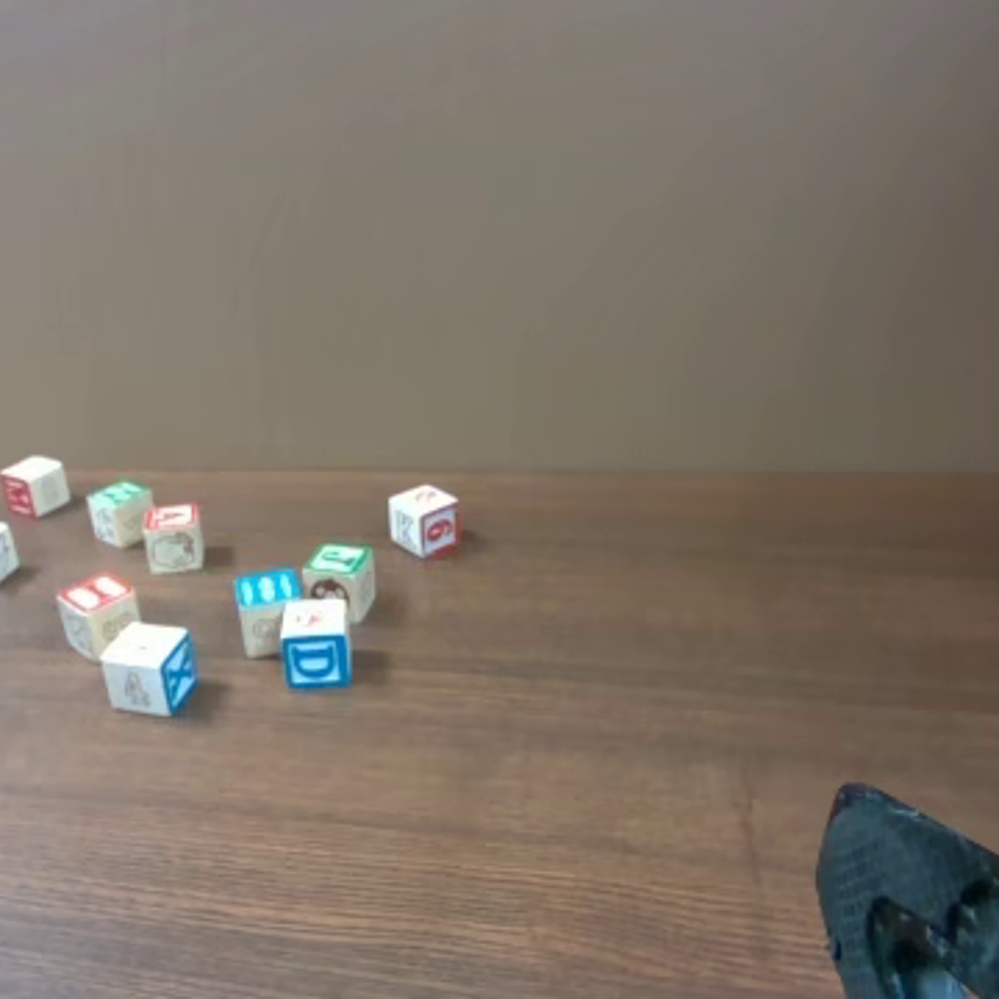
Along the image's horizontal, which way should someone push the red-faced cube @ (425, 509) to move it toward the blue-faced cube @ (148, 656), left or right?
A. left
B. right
A
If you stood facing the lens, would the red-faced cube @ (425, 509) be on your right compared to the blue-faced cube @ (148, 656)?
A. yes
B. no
B
